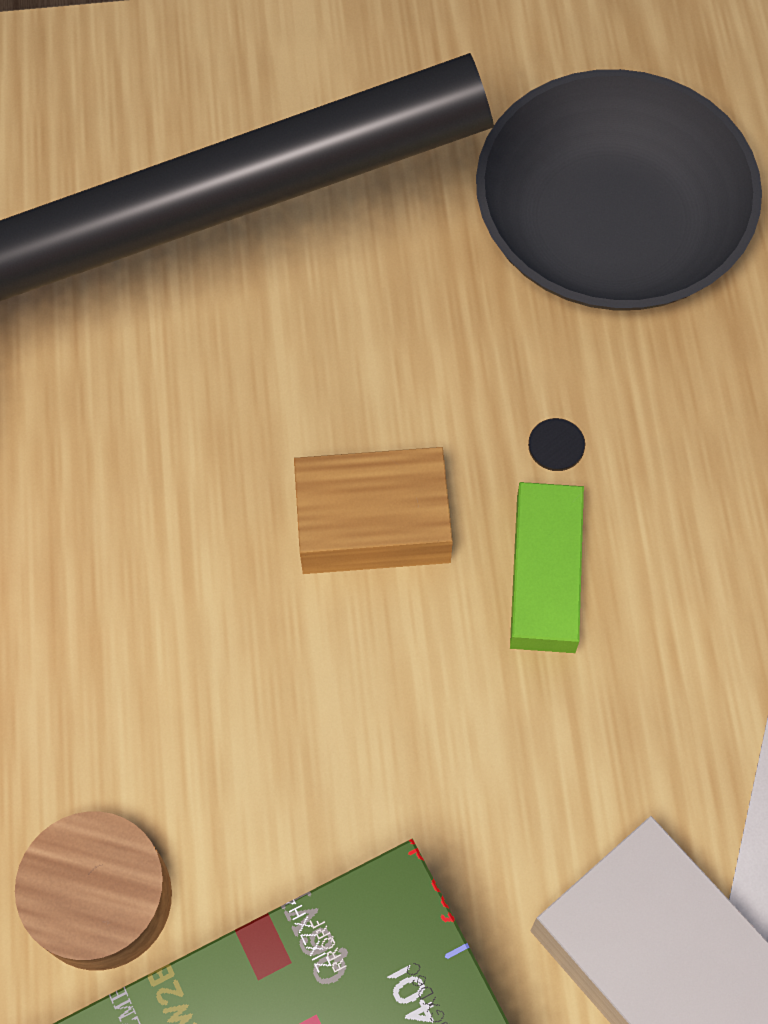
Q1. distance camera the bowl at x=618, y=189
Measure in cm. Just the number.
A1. 57.7

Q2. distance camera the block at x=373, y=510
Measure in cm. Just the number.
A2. 51.1

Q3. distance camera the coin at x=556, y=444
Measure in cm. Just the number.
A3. 53.9

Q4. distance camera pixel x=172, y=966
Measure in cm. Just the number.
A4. 41.6

